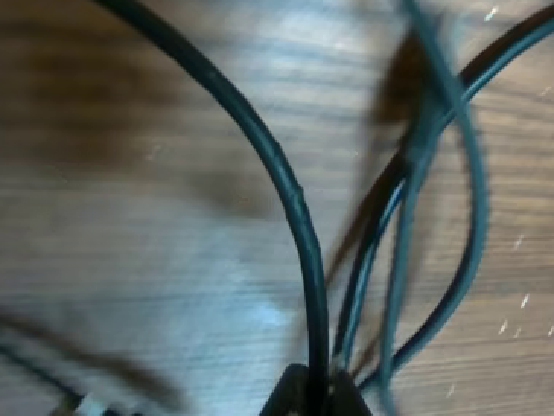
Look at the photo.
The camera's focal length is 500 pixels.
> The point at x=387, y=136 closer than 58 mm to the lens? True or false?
false
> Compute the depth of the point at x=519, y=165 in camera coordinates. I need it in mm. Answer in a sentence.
The camera is 126 mm from the point at x=519, y=165.
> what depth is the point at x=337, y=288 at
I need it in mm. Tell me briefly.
About 131 mm from the camera.
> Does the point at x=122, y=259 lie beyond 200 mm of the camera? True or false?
false
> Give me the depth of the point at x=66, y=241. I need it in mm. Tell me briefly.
113 mm or so.
